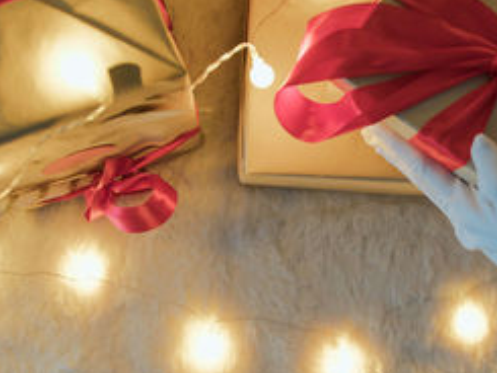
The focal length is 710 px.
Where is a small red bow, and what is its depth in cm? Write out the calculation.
Location: (128, 185)
Edge pixels: (45, 201), (197, 132)
Size in the image = sqrt((197 - 45)^2 + (201 - 132)^2) = 167 px
Actual size ≈ 13.9 cm
Distance from the camera = focal length * actual size / size in the image = 710 * 13.9 / 167 = 59.1 cm
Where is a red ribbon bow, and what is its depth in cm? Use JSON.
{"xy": [457, 57], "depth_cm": 45.4}
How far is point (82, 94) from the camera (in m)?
0.47
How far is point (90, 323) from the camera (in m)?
0.65
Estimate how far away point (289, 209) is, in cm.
67.8
